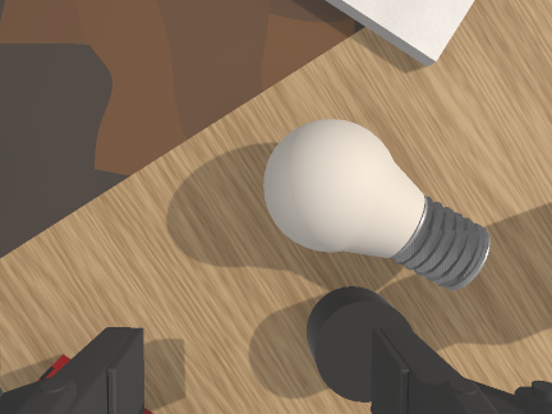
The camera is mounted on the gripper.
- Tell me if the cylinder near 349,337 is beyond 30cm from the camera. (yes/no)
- No
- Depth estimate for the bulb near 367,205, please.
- Depth: 14.1cm.
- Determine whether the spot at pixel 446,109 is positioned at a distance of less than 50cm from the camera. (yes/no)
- Yes
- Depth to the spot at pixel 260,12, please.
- It's 17.6cm away.
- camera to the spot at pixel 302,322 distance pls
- The spot at pixel 302,322 sits about 18.6cm away.
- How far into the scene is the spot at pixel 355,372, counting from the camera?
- Around 16.7cm.
